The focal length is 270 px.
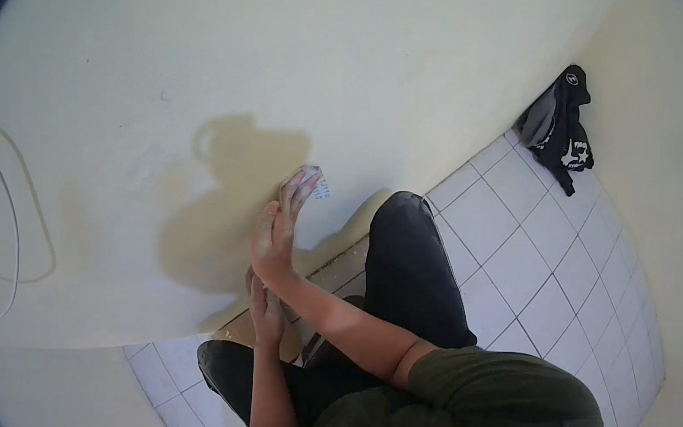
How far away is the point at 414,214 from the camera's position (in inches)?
21.19

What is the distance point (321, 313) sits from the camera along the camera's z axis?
37.1 cm

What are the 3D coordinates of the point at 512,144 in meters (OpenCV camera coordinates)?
(0.874, -0.364, 1.129)

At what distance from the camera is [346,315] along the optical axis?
367 mm

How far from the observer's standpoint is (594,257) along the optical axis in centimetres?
90.5

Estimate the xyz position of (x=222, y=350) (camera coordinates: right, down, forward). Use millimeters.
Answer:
(-287, 323, 526)

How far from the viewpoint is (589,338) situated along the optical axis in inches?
30.66

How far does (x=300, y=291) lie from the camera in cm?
36.5

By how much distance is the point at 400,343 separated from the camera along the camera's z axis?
35.4cm

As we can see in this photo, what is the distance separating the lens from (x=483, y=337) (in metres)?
0.910

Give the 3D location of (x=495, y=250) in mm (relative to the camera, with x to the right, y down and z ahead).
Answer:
(666, 158, 1006)

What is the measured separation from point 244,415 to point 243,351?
15.2cm

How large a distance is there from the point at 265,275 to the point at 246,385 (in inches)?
12.81

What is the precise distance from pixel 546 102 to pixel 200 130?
4.590 ft

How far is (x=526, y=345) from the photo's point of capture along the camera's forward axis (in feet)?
2.825
